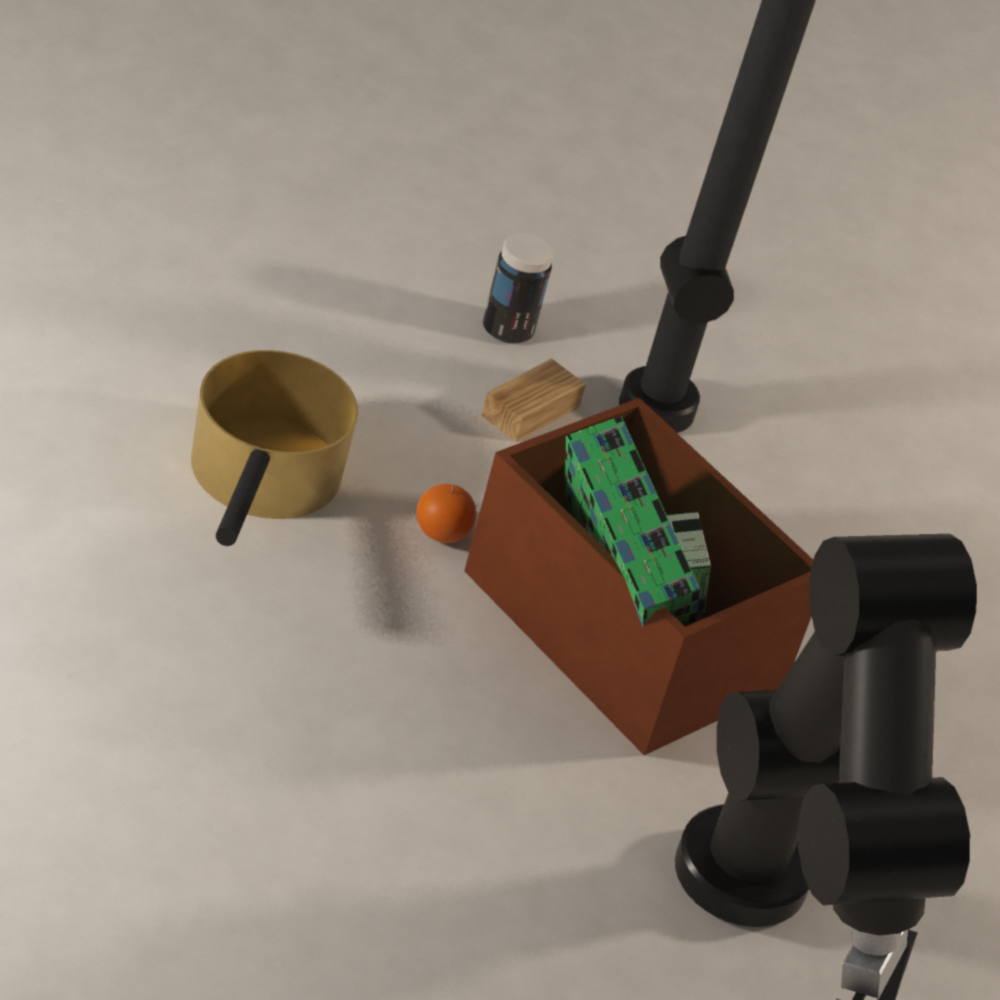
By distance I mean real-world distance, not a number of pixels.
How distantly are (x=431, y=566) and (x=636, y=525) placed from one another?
301mm

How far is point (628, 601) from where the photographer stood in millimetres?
2827

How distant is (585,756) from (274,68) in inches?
47.50

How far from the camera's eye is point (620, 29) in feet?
12.848

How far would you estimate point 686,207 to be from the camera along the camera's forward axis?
3.627 meters

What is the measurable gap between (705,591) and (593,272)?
0.674 m

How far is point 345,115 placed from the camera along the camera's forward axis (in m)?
3.628

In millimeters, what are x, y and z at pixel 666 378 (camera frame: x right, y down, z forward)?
(189, -138, 3241)

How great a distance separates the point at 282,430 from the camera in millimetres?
3141

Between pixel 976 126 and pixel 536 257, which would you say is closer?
pixel 536 257

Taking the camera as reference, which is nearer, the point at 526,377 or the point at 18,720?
the point at 18,720

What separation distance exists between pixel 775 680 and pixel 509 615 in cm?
28.6

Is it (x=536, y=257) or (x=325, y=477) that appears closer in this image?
(x=325, y=477)

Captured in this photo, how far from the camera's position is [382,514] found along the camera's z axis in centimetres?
307.7

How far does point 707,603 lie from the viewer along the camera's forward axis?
3039 mm

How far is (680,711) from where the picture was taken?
287.4 cm

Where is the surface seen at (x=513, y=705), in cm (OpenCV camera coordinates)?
(1.4, 20.9, 290.1)

